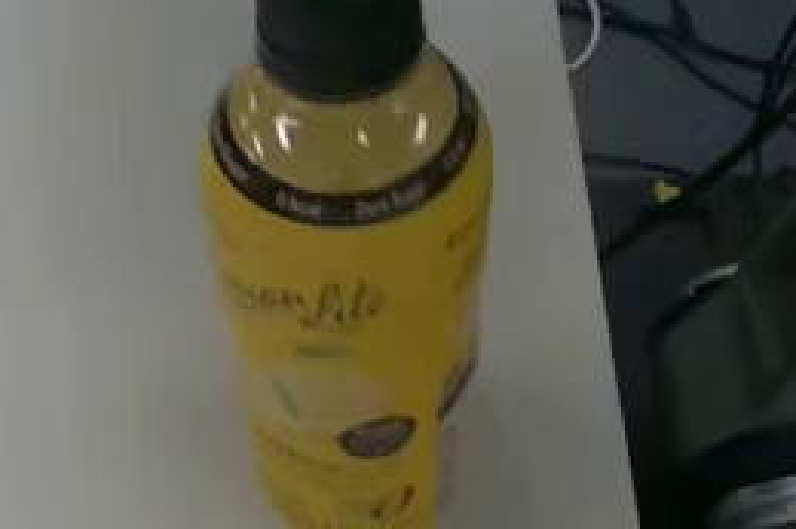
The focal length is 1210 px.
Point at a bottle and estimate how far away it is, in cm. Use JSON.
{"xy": [347, 197], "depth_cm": 23.2}
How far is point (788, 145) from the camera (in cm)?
139.5
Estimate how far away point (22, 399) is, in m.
0.40
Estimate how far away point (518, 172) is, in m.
0.45
